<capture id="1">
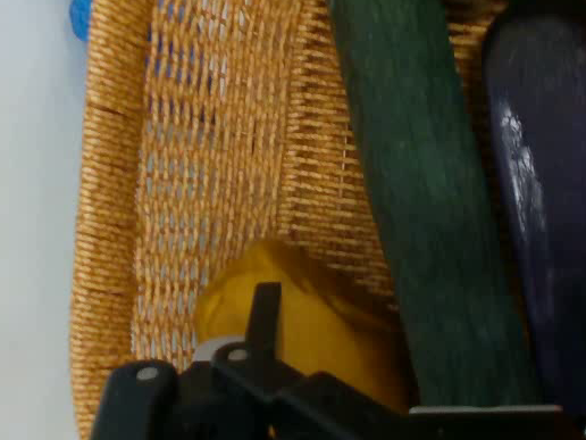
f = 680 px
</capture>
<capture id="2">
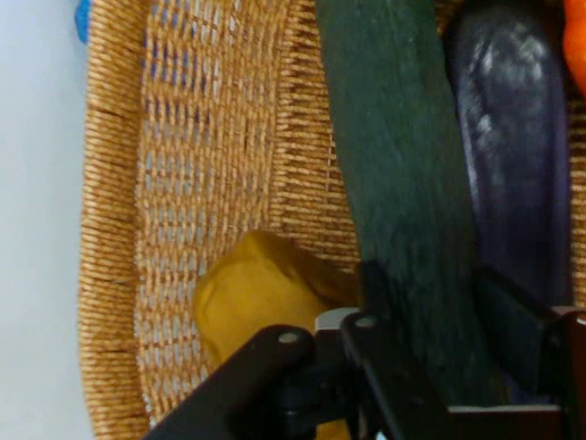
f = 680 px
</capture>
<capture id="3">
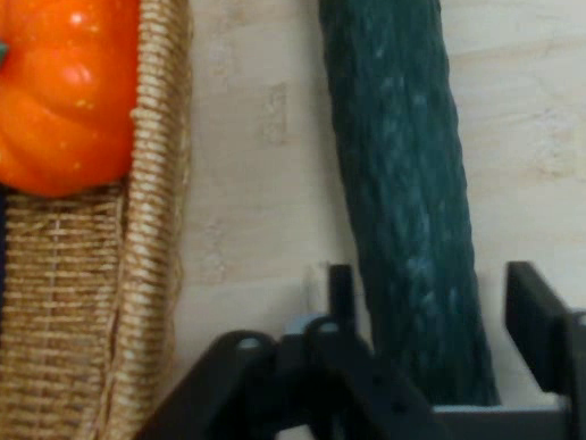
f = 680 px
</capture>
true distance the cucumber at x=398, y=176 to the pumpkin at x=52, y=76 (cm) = 10.3
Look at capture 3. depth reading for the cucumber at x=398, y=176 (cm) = 19.4
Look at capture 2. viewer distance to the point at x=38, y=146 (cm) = 42.7
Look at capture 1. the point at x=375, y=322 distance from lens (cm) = 24.3
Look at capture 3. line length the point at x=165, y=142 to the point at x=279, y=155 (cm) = 7.0
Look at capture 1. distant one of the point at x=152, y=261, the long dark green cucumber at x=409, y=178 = point at x=152, y=261
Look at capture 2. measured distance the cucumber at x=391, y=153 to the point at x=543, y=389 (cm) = 7.8
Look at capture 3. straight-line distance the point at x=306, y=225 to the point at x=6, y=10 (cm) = 11.5
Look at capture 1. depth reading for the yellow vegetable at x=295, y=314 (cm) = 23.4
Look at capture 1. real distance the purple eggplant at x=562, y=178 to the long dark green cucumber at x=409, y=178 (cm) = 4.6
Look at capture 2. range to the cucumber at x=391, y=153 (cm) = 19.8
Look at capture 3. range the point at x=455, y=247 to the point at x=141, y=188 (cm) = 8.7
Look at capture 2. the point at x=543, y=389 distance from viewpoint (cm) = 15.2
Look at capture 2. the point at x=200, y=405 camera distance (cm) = 12.0
